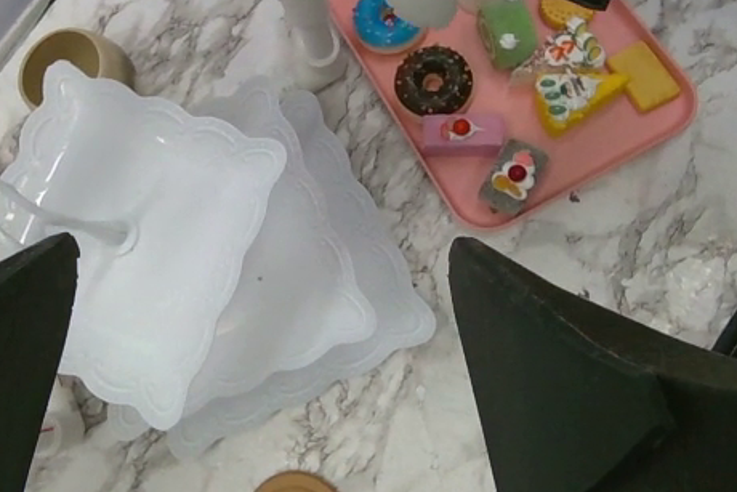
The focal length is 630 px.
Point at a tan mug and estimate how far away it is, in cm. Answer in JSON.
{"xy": [84, 48], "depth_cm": 58.9}
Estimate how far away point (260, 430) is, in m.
0.53
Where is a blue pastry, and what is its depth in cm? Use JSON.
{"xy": [383, 32], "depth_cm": 56.8}
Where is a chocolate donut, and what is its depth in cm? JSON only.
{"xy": [433, 77], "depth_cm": 56.1}
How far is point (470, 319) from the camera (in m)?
0.13
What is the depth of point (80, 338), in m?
0.32
